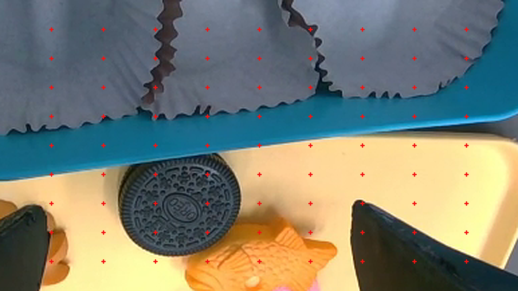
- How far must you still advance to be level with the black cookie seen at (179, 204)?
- 2.8 cm
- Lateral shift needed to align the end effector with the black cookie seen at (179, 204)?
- 0.7 cm to the left
